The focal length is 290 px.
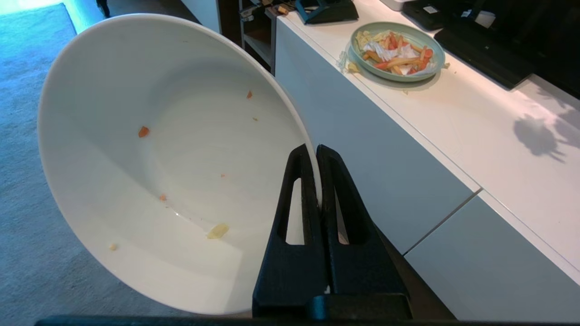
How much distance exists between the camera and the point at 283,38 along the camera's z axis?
0.715m

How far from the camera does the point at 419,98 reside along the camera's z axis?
552 mm

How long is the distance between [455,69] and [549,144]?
221 millimetres

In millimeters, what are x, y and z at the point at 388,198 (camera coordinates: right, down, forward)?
(210, 75, 634)

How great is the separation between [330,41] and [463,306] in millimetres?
619

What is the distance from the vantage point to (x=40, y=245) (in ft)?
2.469

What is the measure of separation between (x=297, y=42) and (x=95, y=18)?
1263mm

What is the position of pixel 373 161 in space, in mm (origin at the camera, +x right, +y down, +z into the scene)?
(173, -5, 620)

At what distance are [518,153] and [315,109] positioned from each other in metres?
0.425

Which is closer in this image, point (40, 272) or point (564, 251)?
point (564, 251)

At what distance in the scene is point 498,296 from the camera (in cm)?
48.8

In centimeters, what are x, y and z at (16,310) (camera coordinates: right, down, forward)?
(-62.9, 33.7, 66.6)

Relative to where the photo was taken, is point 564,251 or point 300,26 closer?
point 564,251

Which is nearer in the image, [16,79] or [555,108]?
[555,108]

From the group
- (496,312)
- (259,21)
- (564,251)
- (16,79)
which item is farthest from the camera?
(16,79)

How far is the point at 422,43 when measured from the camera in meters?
0.631

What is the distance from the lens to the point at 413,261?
25.95 inches

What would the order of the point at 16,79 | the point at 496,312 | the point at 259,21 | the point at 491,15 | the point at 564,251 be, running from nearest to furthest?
the point at 564,251 < the point at 496,312 < the point at 491,15 < the point at 259,21 < the point at 16,79

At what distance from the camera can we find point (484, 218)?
0.444 m

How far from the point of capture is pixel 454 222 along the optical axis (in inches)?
19.58

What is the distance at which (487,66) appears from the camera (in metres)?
0.605

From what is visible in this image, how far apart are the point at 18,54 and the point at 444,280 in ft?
5.558

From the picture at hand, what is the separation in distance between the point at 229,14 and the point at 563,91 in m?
0.971
